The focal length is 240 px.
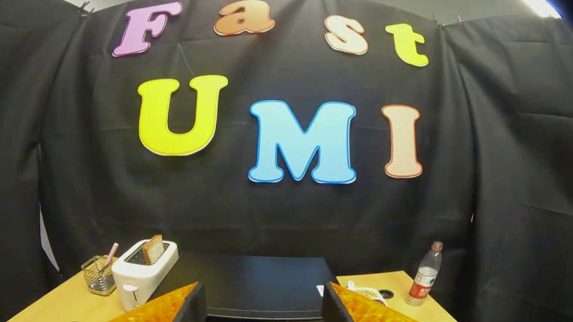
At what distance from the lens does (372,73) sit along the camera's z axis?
2.770 feet

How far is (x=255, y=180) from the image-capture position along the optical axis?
0.774 metres

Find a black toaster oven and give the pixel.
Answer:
[254,310]

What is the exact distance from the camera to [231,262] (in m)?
0.462

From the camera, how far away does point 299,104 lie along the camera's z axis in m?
0.804

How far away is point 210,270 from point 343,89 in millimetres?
771

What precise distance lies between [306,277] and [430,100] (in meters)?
0.914

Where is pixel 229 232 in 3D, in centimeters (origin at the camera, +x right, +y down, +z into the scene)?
(-18.8, 26.7, 75.4)

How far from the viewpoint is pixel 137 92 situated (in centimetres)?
74.0

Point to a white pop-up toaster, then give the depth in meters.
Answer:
(143, 272), 0.375 meters

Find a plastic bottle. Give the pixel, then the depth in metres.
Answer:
[425,274], 0.508 metres

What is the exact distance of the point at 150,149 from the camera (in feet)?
2.409

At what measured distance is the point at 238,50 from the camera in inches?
31.26

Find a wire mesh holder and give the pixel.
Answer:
[99, 274]

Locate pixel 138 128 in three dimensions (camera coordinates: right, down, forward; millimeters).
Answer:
(-516, -147, 734)

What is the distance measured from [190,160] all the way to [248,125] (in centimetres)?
23.4

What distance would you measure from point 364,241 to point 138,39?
1.296m

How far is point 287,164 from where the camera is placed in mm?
790
